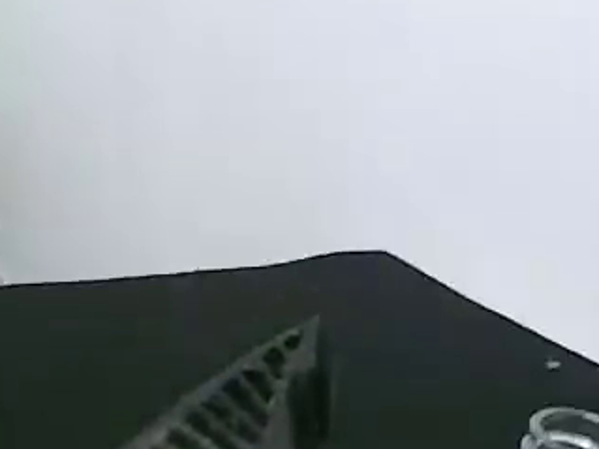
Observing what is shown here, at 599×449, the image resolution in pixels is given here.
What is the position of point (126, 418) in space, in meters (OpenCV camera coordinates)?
(-0.064, 0.072, 0.335)

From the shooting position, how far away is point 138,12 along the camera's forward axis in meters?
0.769

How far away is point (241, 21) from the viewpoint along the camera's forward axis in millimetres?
676

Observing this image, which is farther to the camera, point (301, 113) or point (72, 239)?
point (72, 239)

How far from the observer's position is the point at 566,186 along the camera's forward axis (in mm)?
495

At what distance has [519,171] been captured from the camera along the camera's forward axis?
0.517m

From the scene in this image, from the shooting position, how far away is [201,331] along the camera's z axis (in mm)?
408

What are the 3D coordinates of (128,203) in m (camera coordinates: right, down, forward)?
(-0.161, -0.020, 0.837)

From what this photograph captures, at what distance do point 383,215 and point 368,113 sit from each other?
73 millimetres

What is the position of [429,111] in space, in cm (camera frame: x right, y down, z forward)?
(8.6, -7.5, 56.0)

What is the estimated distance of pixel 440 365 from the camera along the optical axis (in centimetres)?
40.4

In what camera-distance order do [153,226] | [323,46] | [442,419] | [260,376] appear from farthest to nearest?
[153,226] > [323,46] > [442,419] > [260,376]

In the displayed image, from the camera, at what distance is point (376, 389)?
377 millimetres

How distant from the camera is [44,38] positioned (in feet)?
2.923

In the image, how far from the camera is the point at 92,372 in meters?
0.364

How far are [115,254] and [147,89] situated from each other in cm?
18.2

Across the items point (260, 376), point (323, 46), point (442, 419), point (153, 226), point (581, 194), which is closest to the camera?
point (260, 376)

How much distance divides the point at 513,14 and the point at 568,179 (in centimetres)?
10.6

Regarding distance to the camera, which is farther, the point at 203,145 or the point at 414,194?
the point at 203,145

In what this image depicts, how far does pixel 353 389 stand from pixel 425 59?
26.3 cm

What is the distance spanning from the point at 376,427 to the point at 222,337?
0.095m

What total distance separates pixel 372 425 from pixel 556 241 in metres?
0.215

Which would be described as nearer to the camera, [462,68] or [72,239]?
[462,68]
